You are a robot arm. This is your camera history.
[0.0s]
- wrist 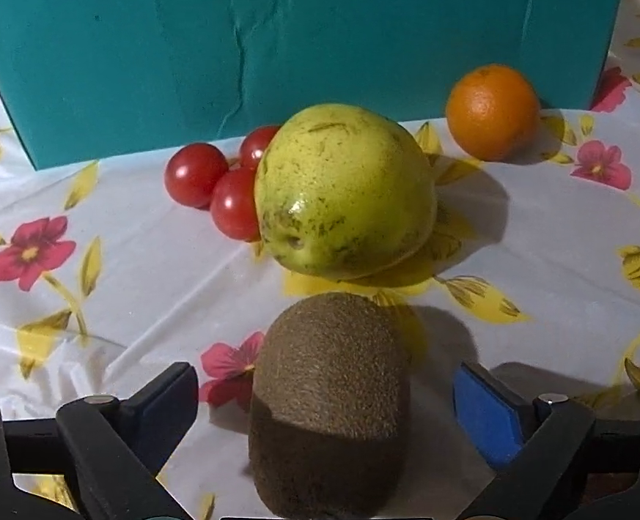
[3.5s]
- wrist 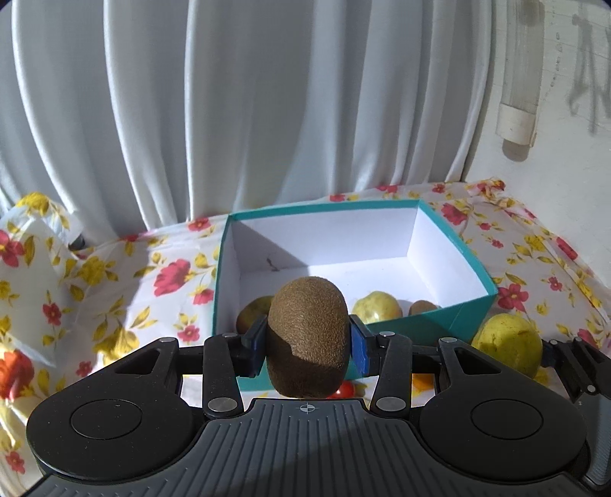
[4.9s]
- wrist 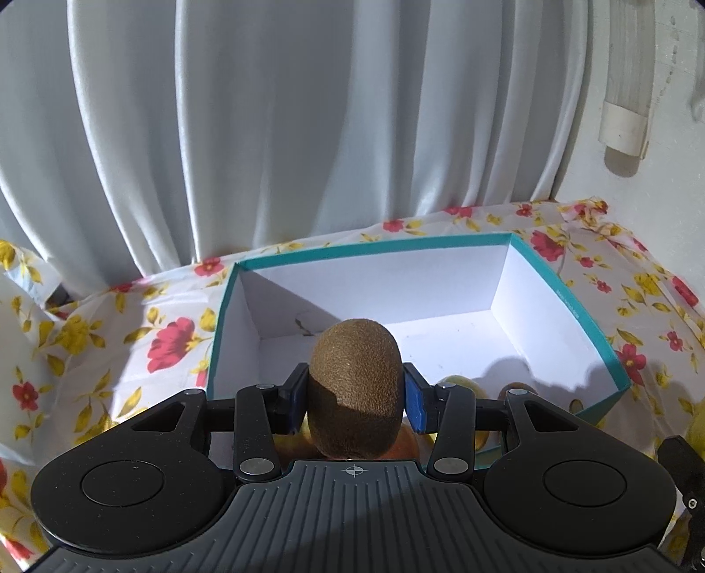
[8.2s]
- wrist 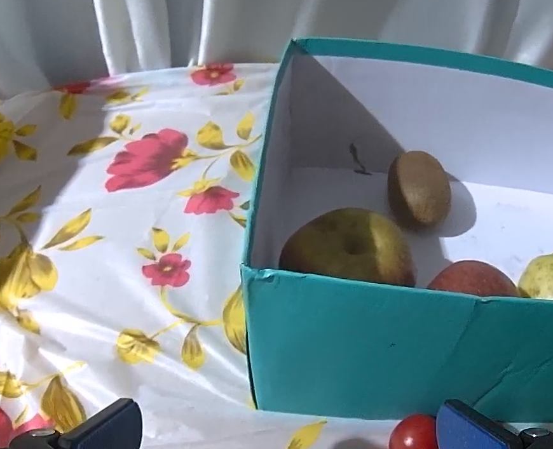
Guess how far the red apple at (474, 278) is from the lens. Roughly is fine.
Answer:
around 20 cm
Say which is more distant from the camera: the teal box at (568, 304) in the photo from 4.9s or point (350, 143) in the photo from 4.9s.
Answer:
point (350, 143) in the photo from 4.9s
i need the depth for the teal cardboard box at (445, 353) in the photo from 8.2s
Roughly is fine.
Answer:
around 16 cm
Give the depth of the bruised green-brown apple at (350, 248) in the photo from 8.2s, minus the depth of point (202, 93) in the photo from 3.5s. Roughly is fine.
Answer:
-16 cm
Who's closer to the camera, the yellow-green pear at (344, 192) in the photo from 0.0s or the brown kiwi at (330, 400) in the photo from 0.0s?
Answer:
the brown kiwi
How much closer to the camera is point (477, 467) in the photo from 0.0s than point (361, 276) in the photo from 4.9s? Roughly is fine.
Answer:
17 cm
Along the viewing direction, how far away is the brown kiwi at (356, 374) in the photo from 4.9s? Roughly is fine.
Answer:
around 12 cm
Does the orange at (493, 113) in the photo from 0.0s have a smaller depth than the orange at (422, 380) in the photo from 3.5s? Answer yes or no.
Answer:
yes
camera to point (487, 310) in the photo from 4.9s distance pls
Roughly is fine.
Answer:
around 38 cm
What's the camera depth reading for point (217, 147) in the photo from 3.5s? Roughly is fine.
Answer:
around 47 cm
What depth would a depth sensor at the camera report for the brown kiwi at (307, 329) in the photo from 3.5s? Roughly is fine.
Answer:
around 12 cm
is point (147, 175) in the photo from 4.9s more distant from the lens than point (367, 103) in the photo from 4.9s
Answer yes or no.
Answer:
no
